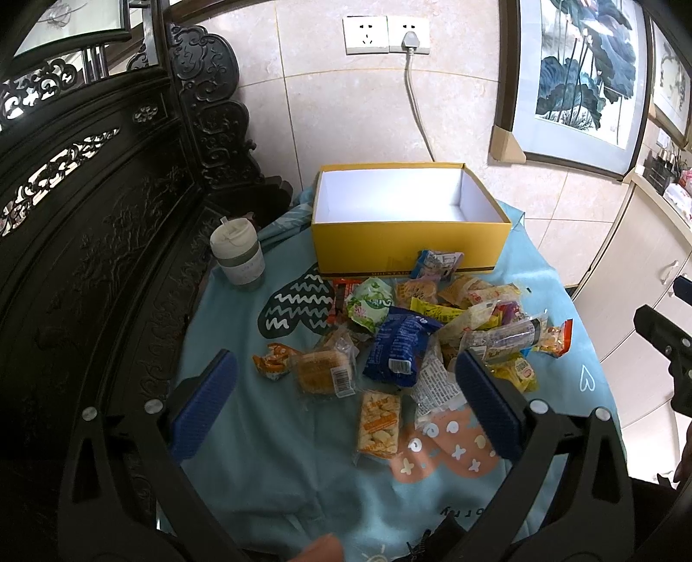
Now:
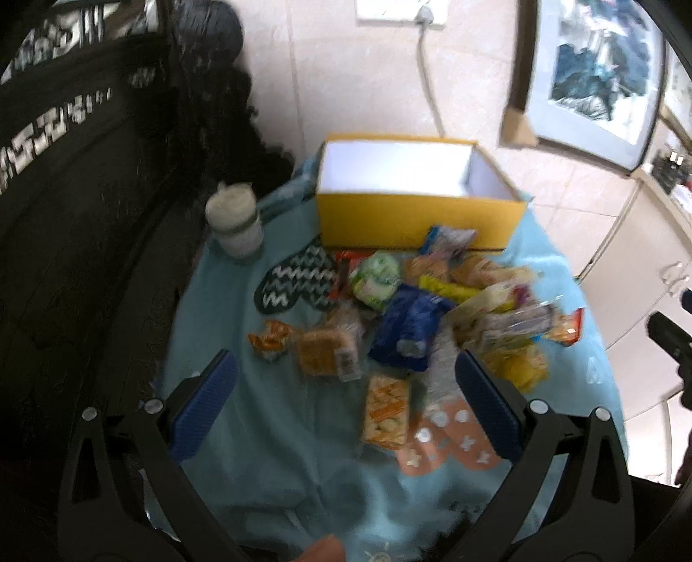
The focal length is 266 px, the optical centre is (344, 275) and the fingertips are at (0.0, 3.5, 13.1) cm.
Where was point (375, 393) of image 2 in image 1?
[369, 407]
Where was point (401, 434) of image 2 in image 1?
[393, 444]
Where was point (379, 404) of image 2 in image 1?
[372, 417]
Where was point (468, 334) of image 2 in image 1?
[455, 351]
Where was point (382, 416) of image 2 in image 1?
[375, 427]
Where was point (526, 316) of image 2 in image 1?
[512, 331]
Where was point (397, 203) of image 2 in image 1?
[388, 230]
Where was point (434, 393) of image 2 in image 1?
[424, 405]
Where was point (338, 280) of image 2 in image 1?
[334, 305]
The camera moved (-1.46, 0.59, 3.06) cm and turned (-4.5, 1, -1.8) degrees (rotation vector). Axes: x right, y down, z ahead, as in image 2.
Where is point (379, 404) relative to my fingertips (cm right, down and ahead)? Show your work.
In image 1: (372, 417)
Lens distortion: large, but it has little effect on this depth
With the camera's turn undone = (372, 417) rotated by (4.5, -1, 1.8) degrees = (362, 392)
Parallax in x = 362 - 379 = -17 px
Pixels from centre = 362 - 344 = 18 px
Depth = (focal length · move right - pixels from centre · move ahead) / parallax = (266 · (-1.46) - 18 · 3.06) / (-17) = (-388.36 - 55.08) / (-17) = -443.44 / (-17) = 26.1 cm
Right of the camera ≈ 3.7 cm
Down from the camera ≈ 13.9 cm
From the fingertips = (right, down, depth) - fingertips = (3.7, 13.9, 26.1) - (0.0, 3.5, 13.1) = (3.7, 10.4, 13.0) cm
Would the fingertips close on that exact spot? no
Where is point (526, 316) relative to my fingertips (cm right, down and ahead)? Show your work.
In image 1: (512, 331)
Lens distortion: too large to triangulate
Estimated depth ≈ 27.3 cm
Right of the camera ≈ 22.6 cm
Down from the camera ≈ 5.0 cm
From the fingertips = (right, down, depth) - fingertips = (22.6, 5.0, 27.3) - (0.0, 3.5, 13.1) = (22.6, 1.5, 14.2) cm
Would the fingertips close on that exact spot? no
